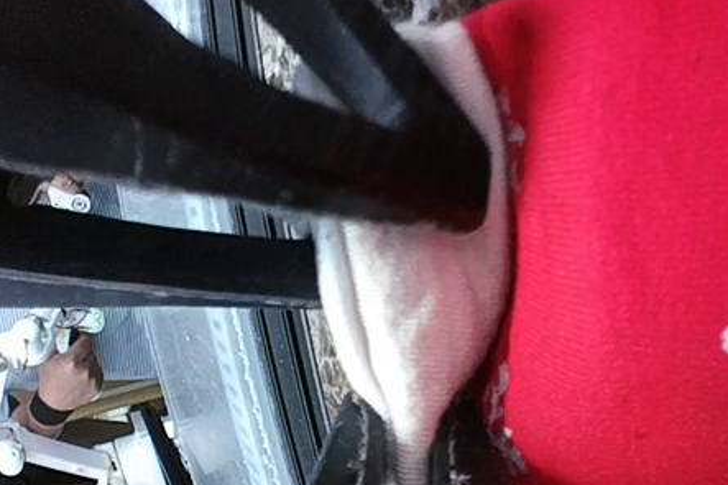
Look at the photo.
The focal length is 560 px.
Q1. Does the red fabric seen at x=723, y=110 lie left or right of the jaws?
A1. Right

